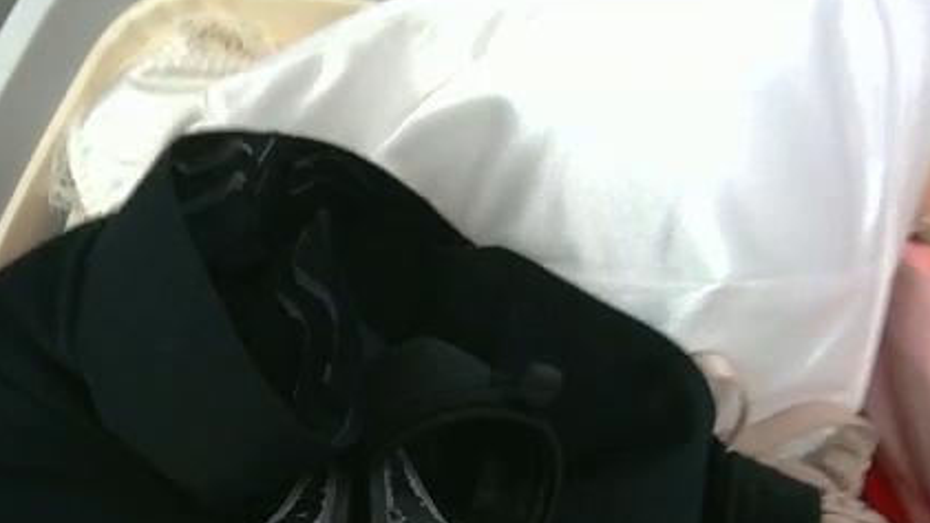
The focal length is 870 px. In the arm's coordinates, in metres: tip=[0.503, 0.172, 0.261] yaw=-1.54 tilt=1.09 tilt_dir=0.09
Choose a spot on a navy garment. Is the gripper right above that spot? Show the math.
Navy garment: pixel (275, 316)
Where the gripper would land: (424, 504)
Gap right in the picture ≈ -0.015 m
Gap up in the picture ≈ 0.024 m
Picture right, in the arm's axes = (cos(yaw), sin(yaw)) = (cos(-1.54), sin(-1.54)) = (0.031, -1.000)
Picture up, in the arm's axes = (-sin(yaw), cos(yaw)) = (1.000, 0.031)
Move = gap right × picture right + gap up × picture up = -0.015 × (0.031, -1.000) + 0.024 × (1.000, 0.031) = (0.024, 0.016) m
Goal = tip + move = (0.503, 0.172) + (0.024, 0.016) = (0.527, 0.188) m
Distance to move = √(0.024² + 0.016²) = 0.029 m
Lined up (within 0.02 m)? 0.029 ≥ 0.02, so no
